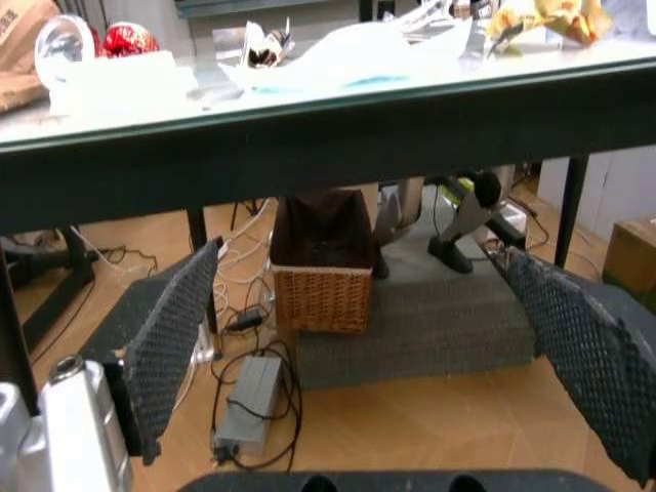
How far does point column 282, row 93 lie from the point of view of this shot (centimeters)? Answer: 20.8 cm.
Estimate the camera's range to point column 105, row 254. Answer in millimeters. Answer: 1924 mm.
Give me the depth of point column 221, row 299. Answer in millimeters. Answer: 1498 mm.
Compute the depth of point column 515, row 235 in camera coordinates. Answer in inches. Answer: 54.6 in.
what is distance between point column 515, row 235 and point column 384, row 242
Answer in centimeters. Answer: 60.3 cm.
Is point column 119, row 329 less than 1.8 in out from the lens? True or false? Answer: False.
